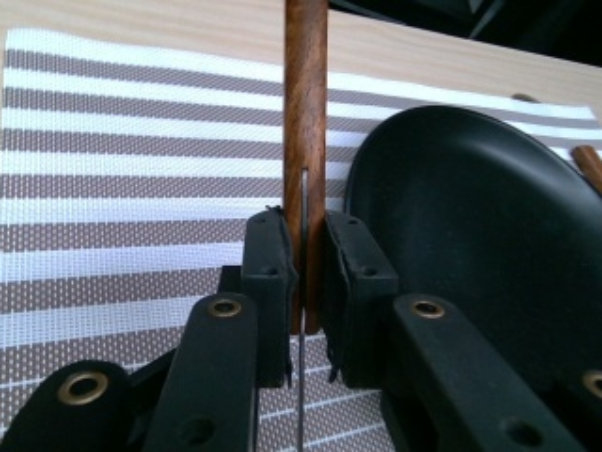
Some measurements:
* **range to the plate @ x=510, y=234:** 0.25 metres
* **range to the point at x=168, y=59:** 0.22 metres
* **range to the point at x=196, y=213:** 0.18 metres
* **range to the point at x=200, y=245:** 0.17 metres
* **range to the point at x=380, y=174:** 0.22 metres
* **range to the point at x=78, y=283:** 0.15 metres
